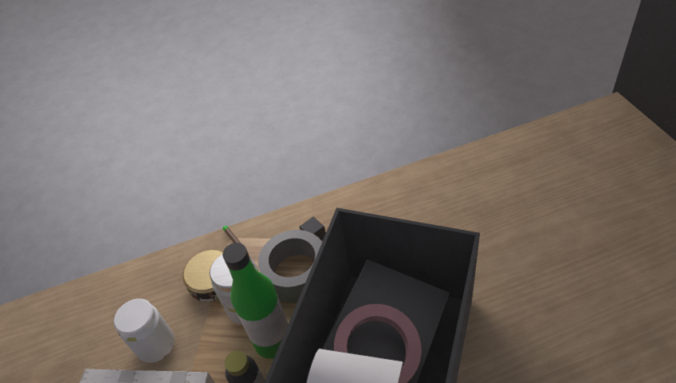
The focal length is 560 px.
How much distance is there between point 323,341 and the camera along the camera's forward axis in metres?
0.815

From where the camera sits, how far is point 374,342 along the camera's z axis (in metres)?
0.720

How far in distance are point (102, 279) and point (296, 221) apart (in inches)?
13.88

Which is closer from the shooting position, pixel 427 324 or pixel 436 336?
pixel 427 324

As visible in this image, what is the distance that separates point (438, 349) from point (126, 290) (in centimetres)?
53.0

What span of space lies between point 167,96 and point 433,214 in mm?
1713

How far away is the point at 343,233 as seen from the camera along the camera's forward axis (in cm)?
82.3

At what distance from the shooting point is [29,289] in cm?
177.4

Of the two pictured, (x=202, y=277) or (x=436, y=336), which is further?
(x=202, y=277)

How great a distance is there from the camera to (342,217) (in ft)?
2.604

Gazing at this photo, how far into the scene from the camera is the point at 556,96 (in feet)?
6.835

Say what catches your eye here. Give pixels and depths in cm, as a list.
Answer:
- bottle [255, 302]: 72.3 cm
- jar [144, 330]: 79.2 cm

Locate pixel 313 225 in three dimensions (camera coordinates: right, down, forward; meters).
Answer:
(-0.042, 0.058, 0.951)

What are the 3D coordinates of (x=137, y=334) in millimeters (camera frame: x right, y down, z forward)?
(-284, 203, 789)

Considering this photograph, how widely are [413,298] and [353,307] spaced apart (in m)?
0.084

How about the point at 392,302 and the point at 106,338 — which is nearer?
the point at 392,302

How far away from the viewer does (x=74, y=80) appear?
2.533 metres

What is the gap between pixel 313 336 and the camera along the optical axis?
765 mm
